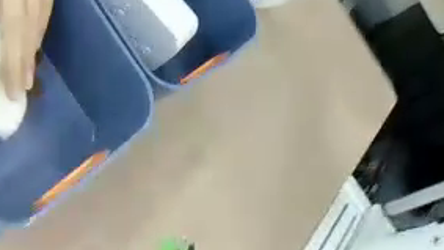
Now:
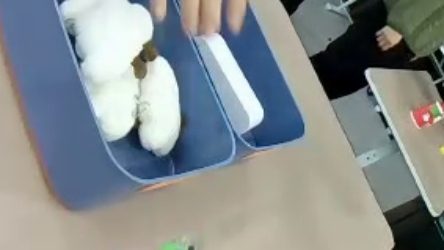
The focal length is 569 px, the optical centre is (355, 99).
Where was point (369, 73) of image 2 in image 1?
out of view
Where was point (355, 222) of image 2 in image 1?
[344, 92]
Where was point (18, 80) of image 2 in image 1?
out of view
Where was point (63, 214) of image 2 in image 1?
out of view
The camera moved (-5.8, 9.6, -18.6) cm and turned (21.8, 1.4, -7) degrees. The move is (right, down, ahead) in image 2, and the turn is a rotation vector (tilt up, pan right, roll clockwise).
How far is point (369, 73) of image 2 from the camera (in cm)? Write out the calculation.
Same point in image 1: out of view, so can't triangulate
Depth by eye ~ 211.6 cm
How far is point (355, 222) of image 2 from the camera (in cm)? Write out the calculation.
Same point in image 1: (344, 92)
Lens distortion: small
Corrected for the turn = (344, 92) rotated by (-21.8, -1.4, 7) degrees = (316, 316)
Shift in y = 316 - 222 = 94 px
Pixels from centre = 316 - 99 = 217 px
Depth = (focal length * move down - pixels from centre * move ahead) / shift = (569 * 9.6 - 217 * (-18.6)) / 94 = (5462.4 - (-4036.2)) / 94 = 9498.6 / 94 = 101.0 cm
